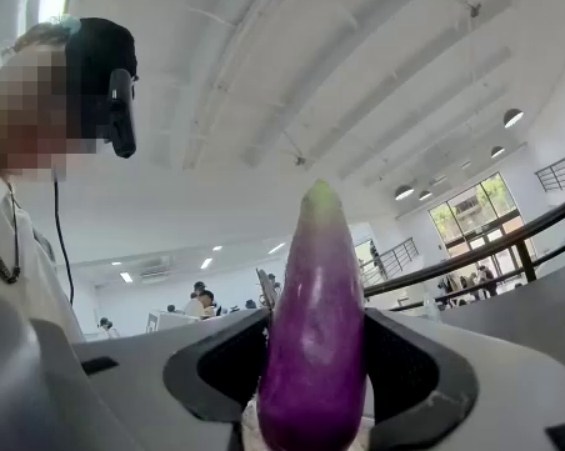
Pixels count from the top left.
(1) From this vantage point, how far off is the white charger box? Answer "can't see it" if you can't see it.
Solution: can't see it
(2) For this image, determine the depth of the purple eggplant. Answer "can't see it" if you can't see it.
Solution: 0.07 meters.
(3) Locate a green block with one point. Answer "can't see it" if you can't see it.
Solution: can't see it
